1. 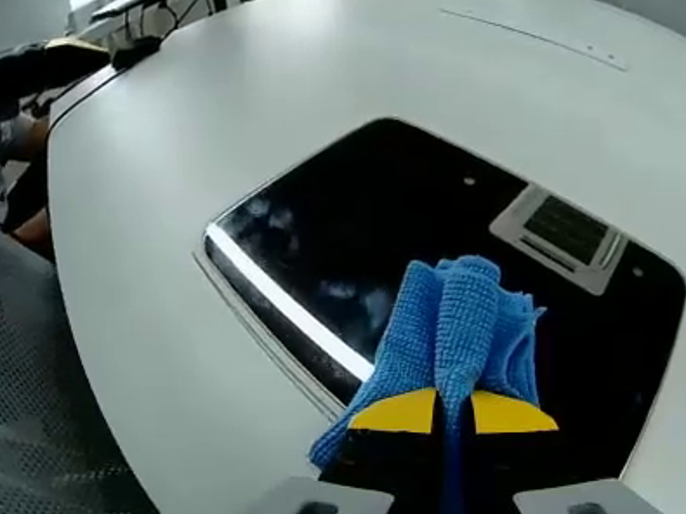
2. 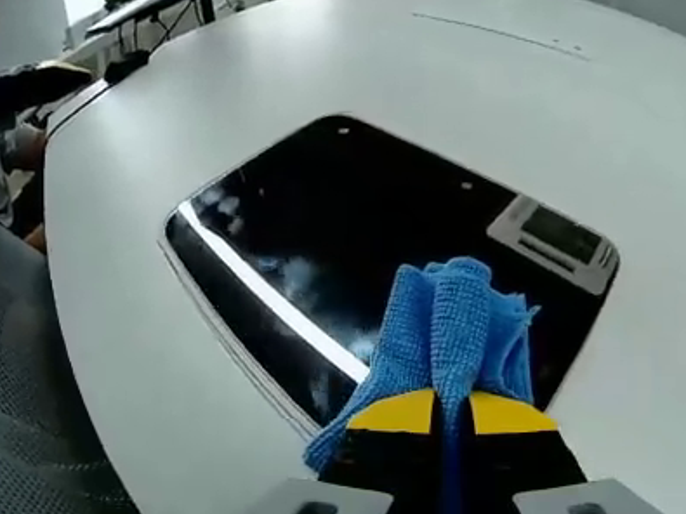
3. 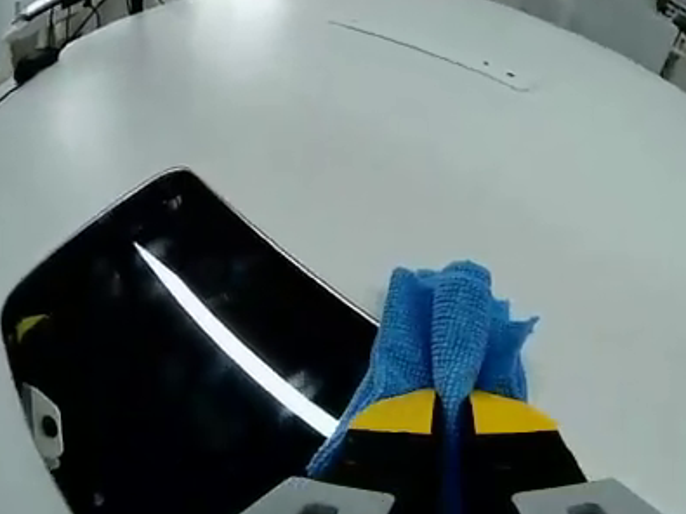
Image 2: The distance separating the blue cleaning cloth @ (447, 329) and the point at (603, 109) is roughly 29 cm.
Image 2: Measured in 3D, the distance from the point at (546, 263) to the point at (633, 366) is 7 cm.
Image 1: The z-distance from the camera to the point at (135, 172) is 26 cm.
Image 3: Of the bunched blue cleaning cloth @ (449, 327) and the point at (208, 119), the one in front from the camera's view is the bunched blue cleaning cloth @ (449, 327).
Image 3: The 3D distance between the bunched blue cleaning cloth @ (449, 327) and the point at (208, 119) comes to 24 cm.
